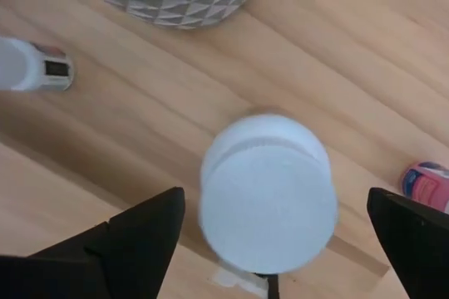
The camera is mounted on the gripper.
(1) What do the fingertips have to move, sideways, up/down and forward/back, to reach the large white bottle near x=32, y=66?
Options: 158 millimetres left / 47 millimetres up / 89 millimetres forward | 158 millimetres left / 47 millimetres down / 89 millimetres forward | 158 millimetres right / 47 millimetres down / 89 millimetres forward | 158 millimetres right / 47 millimetres up / 89 millimetres forward
Solution: 158 millimetres left / 47 millimetres up / 89 millimetres forward
(2) For this image, determine the depth of the white cap near x=269, y=200.
Options: 218 millimetres | 47 millimetres | 472 millimetres | 101 millimetres
Solution: 101 millimetres
(3) Determine the left-right offset of the white cap near x=269, y=200 from the fingertips. Measure in mm. Roughly is fine.
Solution: 5 millimetres left
